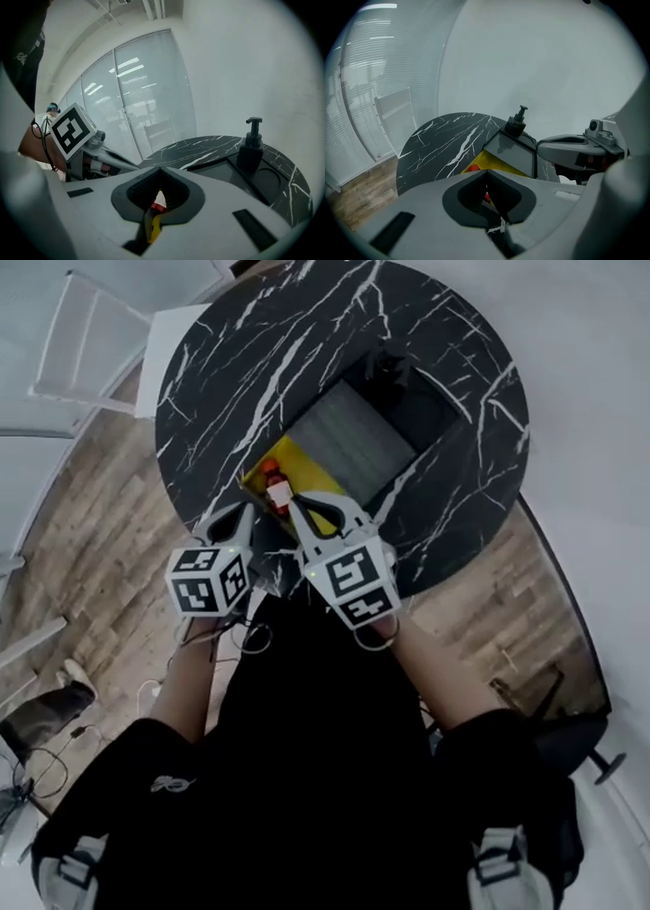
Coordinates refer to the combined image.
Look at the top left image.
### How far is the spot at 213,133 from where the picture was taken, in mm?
945 millimetres.

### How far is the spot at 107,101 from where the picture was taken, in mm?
1235 millimetres.

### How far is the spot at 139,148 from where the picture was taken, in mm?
1425 millimetres.

